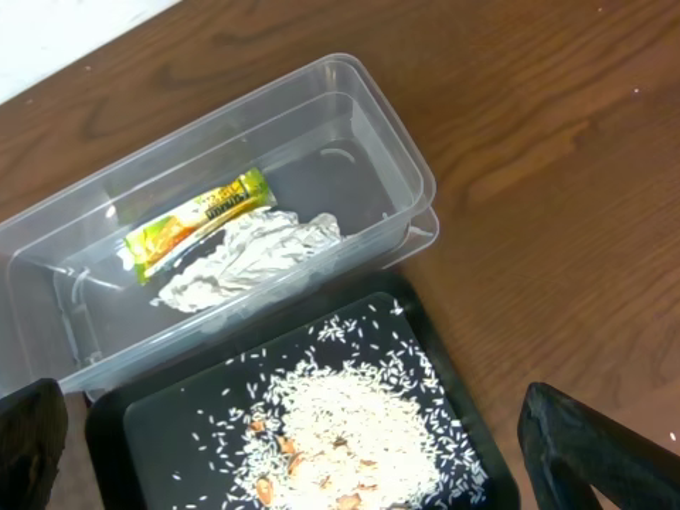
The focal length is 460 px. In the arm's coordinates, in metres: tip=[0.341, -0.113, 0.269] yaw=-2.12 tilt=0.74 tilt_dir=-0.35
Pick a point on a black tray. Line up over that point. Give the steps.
Black tray: at (143, 422)
Spot straight below the gripper: (353, 401)
Error right in the picture ≈ -0.172 m
Error up in the picture ≈ -0.018 m
Picture right, in the arm's axes = (cos(yaw), sin(yaw)) = (cos(-2.12), sin(-2.12)) = (-0.522, -0.853)
Picture up, in the arm's axes = (-sin(yaw), cos(yaw)) = (0.853, -0.522)
Move = error right × picture right + error up × picture up = -0.172 × (-0.522, -0.853) + (-0.018) × (0.853, -0.522) = (0.074, 0.156) m
Target = tip + move = (0.341, -0.113) + (0.074, 0.156) = (0.415, 0.043) m
Length of the move = √(0.074² + 0.156²) = 0.173 m
Lined up before moving (within 0.02 m)? 0.173 ≥ 0.02, so no
